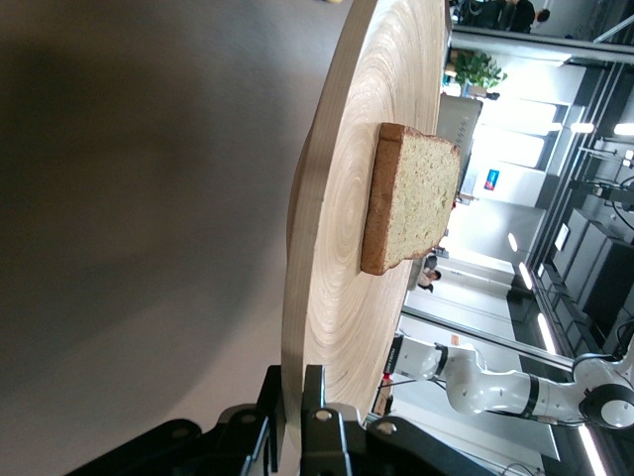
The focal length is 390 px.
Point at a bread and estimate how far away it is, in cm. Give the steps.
Position in the image: (412, 198)
Opposite edges: (402, 261), (422, 133)
Apparent size = √((422 − 402)² + (261 − 133)²) = 130 px
True size ≈ 8.5 cm
Distance from the camera = focal length × true size / apparent size = 390 × 8.5 / 130 = 25.5 cm
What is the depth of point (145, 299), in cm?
23.3
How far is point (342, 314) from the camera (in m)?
0.23
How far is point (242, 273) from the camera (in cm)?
35.0
